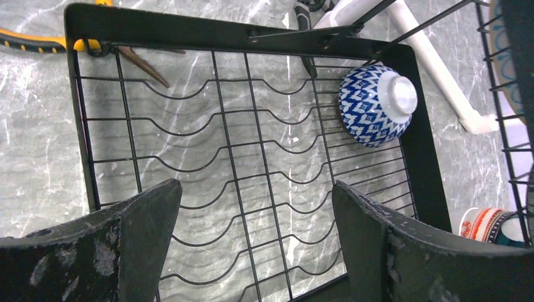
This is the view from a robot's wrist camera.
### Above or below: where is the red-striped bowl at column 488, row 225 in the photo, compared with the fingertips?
below

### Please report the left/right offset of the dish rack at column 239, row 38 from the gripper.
22 mm left

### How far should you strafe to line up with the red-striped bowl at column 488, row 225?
322 mm right

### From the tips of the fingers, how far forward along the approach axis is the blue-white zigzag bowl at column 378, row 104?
175 mm

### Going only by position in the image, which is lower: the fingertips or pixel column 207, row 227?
pixel column 207, row 227

